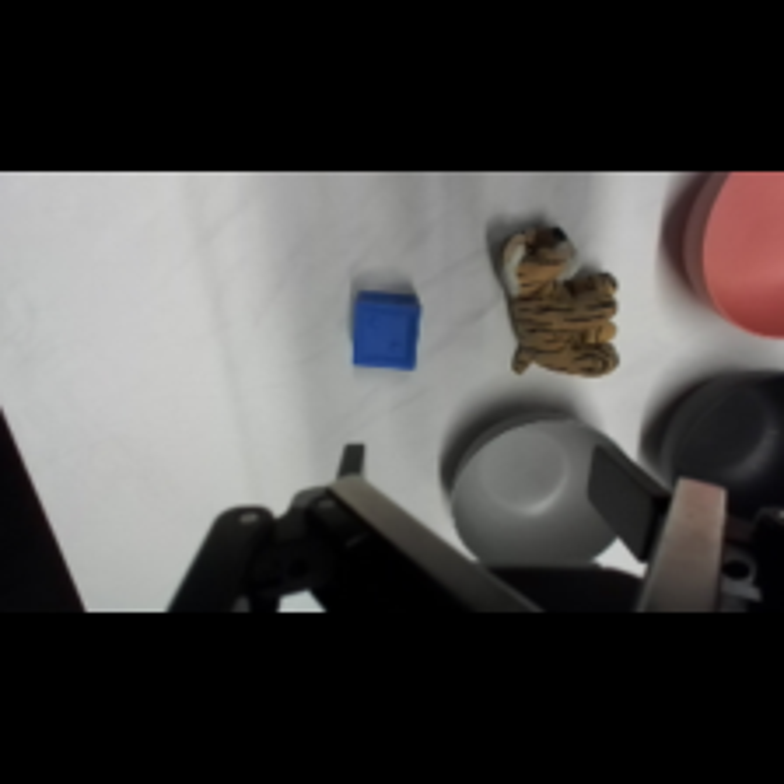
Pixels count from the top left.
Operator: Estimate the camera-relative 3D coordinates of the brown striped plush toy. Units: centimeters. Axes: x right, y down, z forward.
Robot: (13.7, -6.0, 34.6)
